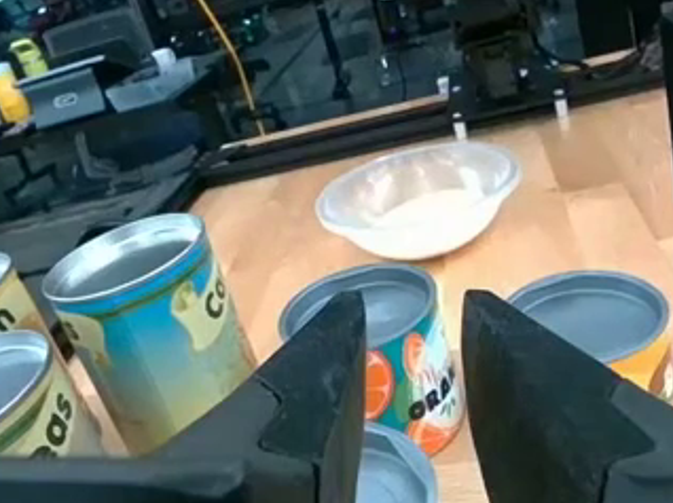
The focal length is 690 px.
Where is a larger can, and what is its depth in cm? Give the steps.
Location: (136, 288)
Edges: (90, 361), (226, 288)
Size in the image = √((226 − 90)² + (361 − 288)²) = 154 px
Actual size ≈ 6.1 cm
Depth = focal length × actual size / size in the image = 690 × 6.1 / 154 = 27.3 cm
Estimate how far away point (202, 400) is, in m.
0.28
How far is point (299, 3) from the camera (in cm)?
351.8
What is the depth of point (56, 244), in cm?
357.7
